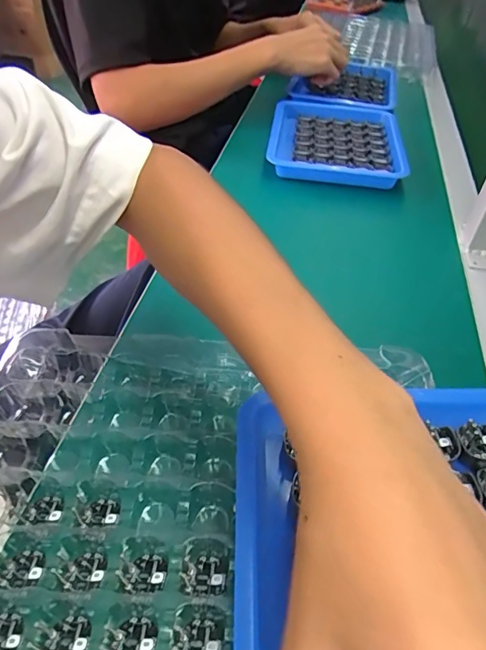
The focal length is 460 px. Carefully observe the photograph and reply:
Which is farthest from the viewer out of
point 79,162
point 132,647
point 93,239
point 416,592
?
point 93,239

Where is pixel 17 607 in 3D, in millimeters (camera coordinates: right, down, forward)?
(-114, 143, 229)

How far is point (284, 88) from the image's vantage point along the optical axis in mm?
724

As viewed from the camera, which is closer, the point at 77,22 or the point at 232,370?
the point at 232,370

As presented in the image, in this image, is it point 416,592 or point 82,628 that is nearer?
point 416,592

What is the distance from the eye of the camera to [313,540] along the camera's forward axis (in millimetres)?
133

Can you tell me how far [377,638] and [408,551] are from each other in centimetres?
2.3

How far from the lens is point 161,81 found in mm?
685

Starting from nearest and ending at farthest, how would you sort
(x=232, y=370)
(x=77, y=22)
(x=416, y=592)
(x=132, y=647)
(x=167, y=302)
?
1. (x=416, y=592)
2. (x=132, y=647)
3. (x=232, y=370)
4. (x=167, y=302)
5. (x=77, y=22)

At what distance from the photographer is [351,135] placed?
0.65 m

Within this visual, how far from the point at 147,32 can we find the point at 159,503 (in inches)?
25.65

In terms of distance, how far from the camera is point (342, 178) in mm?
569

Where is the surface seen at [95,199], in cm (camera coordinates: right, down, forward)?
(-8.2, -6.9, 26.1)

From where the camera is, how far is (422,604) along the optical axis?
0.367 feet

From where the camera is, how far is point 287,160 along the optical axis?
0.56 meters

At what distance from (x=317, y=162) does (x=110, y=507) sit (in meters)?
0.48

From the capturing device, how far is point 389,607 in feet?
0.37

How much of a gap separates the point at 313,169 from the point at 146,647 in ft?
1.68

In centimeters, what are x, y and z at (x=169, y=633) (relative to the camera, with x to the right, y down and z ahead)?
(-3.7, 15.3, 22.1)

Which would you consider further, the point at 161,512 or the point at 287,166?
the point at 287,166

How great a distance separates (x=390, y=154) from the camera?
0.61 metres

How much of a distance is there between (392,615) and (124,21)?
2.418ft

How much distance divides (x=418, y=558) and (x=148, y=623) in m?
0.17
